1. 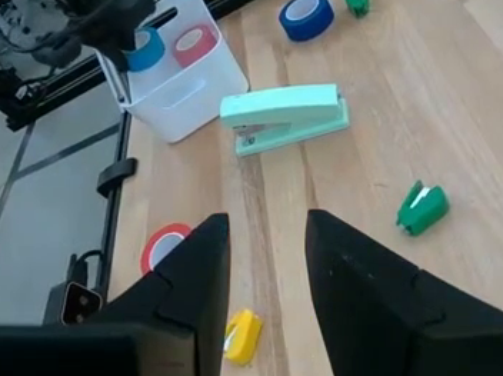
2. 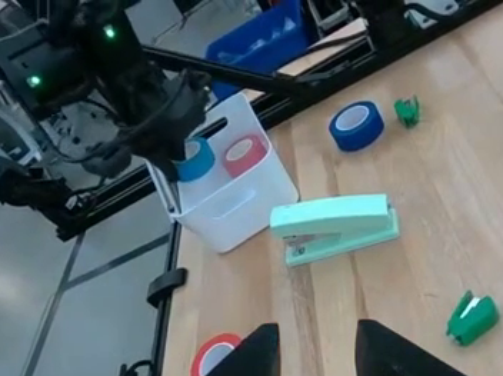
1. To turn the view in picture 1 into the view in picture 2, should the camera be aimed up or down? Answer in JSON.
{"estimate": "up"}
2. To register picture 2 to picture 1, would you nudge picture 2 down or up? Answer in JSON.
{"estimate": "up"}
